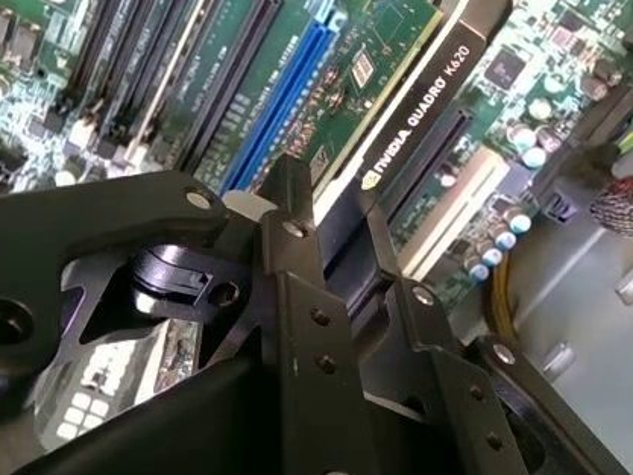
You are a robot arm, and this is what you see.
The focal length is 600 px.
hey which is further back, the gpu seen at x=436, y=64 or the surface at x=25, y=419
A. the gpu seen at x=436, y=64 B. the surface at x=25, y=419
A.
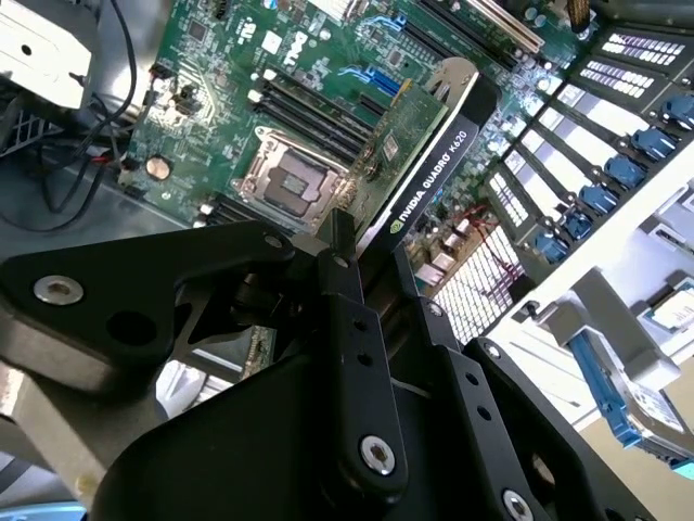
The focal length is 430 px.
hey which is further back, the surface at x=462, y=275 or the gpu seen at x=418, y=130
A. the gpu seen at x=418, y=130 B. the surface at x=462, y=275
B.
